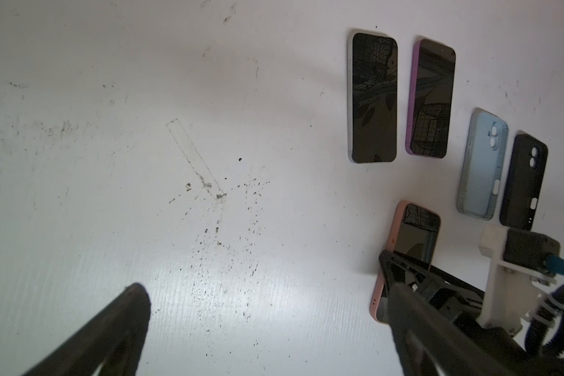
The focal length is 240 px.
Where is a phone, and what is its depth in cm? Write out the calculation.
Position in the image: (435, 57)
Edges: (425, 155), (435, 42)
Size in the image = sqrt((435 - 425)^2 + (155 - 42)^2) = 113 px
Physical size ≈ 14.7 cm
Depth = focal length * physical size / size in the image = 240 * 14.7 / 113 = 31.2 cm
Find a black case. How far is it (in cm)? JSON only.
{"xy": [525, 178], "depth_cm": 41.9}
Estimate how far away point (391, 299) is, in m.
0.093
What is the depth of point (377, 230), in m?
0.318
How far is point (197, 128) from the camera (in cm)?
24.1
